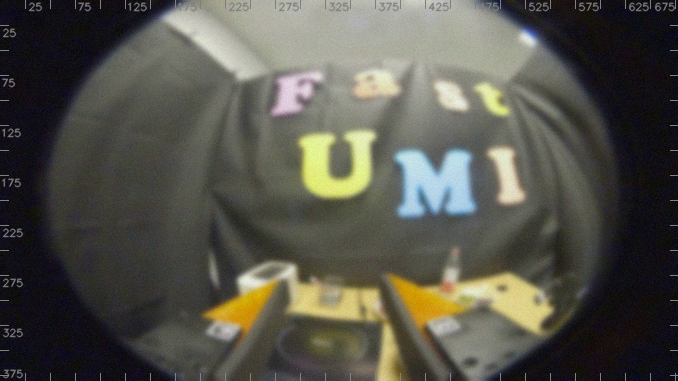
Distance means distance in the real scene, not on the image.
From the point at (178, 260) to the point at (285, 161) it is 75.4 centimetres.
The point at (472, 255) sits 66.7 centimetres from the camera.
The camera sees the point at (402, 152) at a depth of 81.2 centimetres.
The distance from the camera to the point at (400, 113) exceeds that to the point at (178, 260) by 27.1 centimetres.
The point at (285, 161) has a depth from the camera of 88.3 centimetres.
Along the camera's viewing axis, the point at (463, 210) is 71.7 centimetres out.
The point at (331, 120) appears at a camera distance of 88.8 centimetres.
